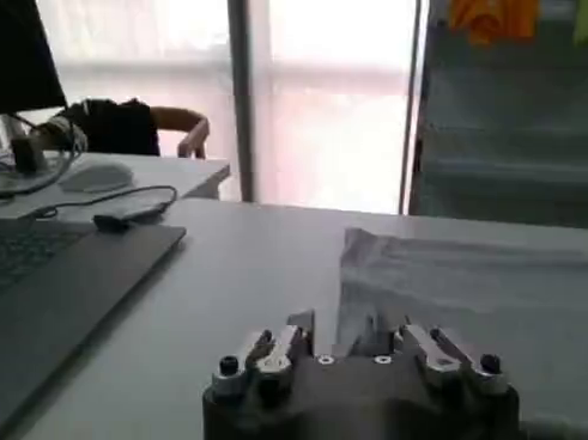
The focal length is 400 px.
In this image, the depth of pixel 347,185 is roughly 168.6 centimeters.
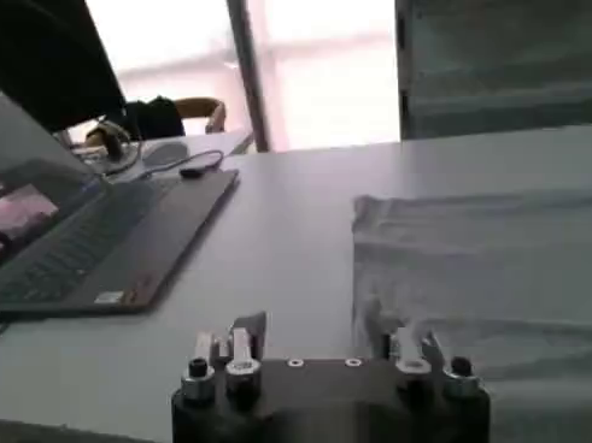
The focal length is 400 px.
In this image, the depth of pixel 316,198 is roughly 56.1 centimeters.
